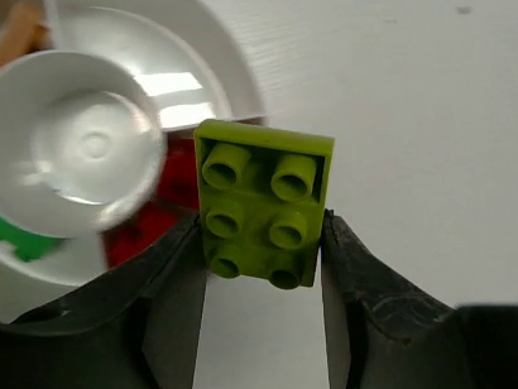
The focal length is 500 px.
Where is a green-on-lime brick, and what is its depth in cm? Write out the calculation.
Location: (262, 174)
Edge pixels: (200, 197), (322, 214)
Size in pixels = √((322 − 200)² + (214 − 197)²) = 123 px
Actual size ≈ 3.1 cm
Distance = focal length × actual size / size in pixels = 500 × 3.1 / 123 = 12.6 cm
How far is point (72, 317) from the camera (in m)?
0.072
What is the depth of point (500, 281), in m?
0.349
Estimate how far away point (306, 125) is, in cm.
30.8
